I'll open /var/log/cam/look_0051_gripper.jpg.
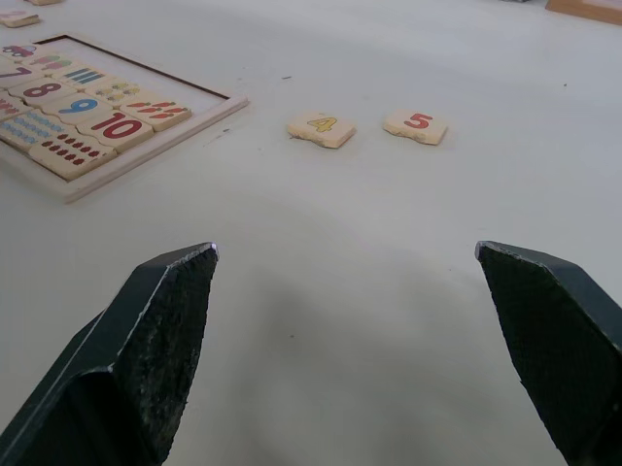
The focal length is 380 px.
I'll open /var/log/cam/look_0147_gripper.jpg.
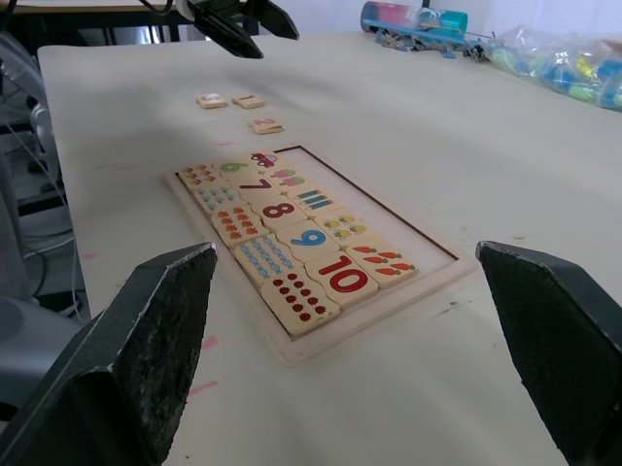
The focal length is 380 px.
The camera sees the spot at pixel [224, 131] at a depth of 386 mm.
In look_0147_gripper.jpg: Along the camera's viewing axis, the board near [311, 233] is 243 mm out.
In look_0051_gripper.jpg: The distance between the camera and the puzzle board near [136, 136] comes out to 211 mm.
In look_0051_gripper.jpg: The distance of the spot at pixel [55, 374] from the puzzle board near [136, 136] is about 181 mm.
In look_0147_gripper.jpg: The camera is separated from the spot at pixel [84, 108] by 428 mm.
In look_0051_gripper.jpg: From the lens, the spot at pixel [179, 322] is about 76 mm away.
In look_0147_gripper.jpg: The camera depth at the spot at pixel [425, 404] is 158 mm.
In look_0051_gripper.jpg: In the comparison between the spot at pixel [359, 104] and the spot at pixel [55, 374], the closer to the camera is the spot at pixel [55, 374].
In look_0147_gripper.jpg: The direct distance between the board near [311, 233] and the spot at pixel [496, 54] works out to 608 mm.
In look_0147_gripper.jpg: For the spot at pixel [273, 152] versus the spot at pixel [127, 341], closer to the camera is the spot at pixel [127, 341].
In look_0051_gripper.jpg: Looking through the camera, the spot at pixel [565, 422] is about 68 mm away.
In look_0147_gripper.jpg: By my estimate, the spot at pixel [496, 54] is 655 mm from the camera.
